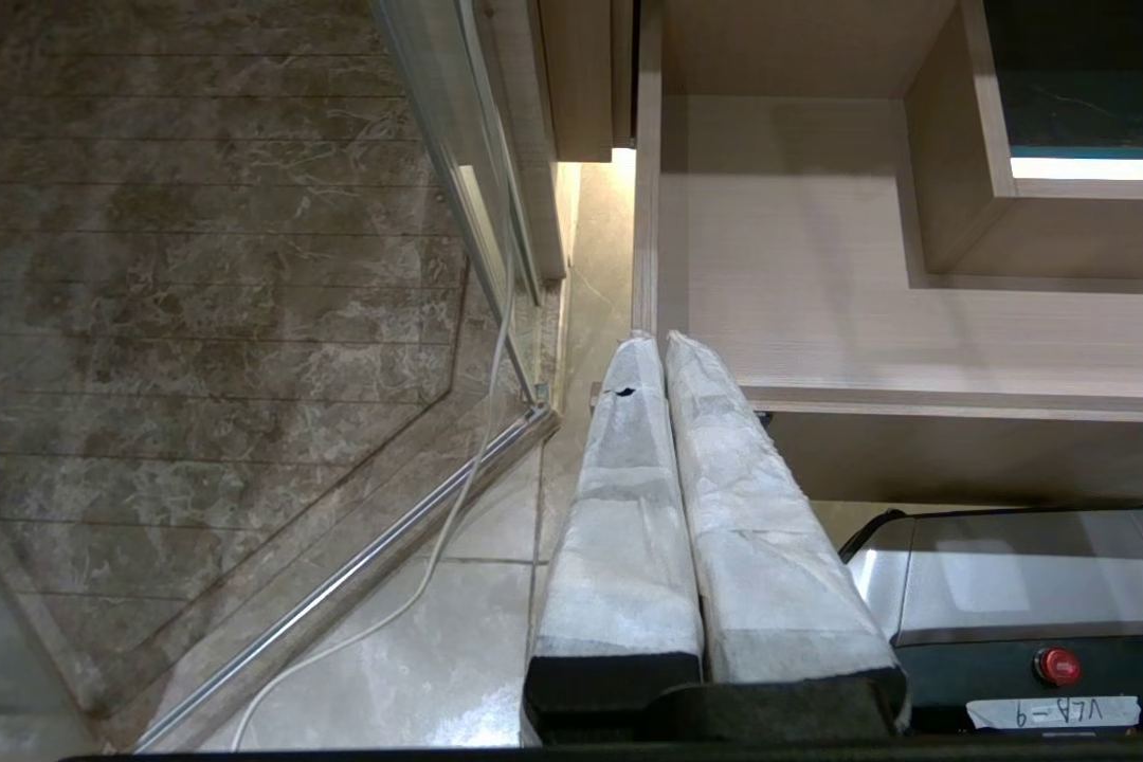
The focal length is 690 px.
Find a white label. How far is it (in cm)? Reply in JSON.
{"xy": [1072, 710], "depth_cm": 48.0}
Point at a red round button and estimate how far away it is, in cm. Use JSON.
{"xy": [1053, 665], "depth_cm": 47.1}
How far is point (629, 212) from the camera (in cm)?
87.8
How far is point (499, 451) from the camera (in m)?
0.738
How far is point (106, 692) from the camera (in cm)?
68.1
